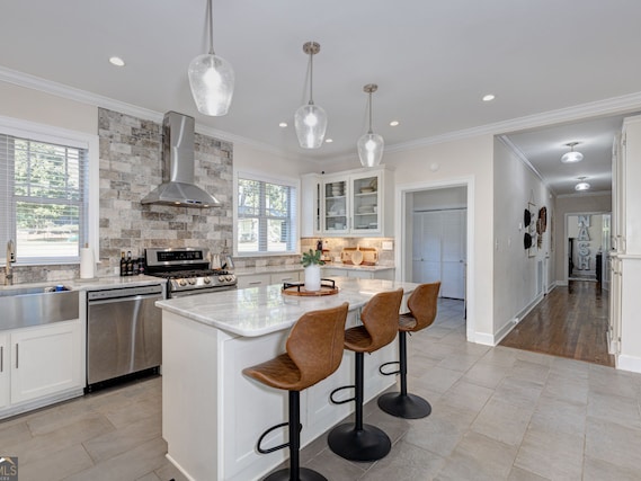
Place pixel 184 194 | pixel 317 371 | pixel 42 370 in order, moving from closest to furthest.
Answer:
pixel 317 371, pixel 42 370, pixel 184 194

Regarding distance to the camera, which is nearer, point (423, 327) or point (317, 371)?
point (317, 371)

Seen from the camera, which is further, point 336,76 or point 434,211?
point 434,211

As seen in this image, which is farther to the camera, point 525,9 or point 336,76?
point 336,76

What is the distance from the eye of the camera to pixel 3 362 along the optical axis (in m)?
2.39

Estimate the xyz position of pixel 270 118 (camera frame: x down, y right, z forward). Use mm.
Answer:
(-1466, -602, 4005)

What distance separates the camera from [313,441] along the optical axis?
221 centimetres

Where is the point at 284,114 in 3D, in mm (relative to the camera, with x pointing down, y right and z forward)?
(-1469, -425, 3876)

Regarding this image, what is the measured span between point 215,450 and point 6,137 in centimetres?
323

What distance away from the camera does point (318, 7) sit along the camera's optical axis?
2.09 m

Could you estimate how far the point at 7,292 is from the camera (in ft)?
8.59

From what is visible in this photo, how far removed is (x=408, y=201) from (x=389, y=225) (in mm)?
904

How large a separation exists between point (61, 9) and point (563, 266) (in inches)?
464

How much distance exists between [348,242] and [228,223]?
219cm

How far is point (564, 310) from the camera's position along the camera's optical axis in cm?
643

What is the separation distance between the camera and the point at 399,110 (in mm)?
3800

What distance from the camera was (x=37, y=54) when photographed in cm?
255

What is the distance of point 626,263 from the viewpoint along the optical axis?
3.61 m

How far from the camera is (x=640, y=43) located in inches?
100

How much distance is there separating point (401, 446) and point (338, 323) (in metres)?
1.11

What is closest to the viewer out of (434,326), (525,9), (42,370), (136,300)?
(525,9)

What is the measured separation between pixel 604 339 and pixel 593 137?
273cm

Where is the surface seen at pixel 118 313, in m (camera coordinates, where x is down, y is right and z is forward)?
(0.67, -1.84, 2.97)
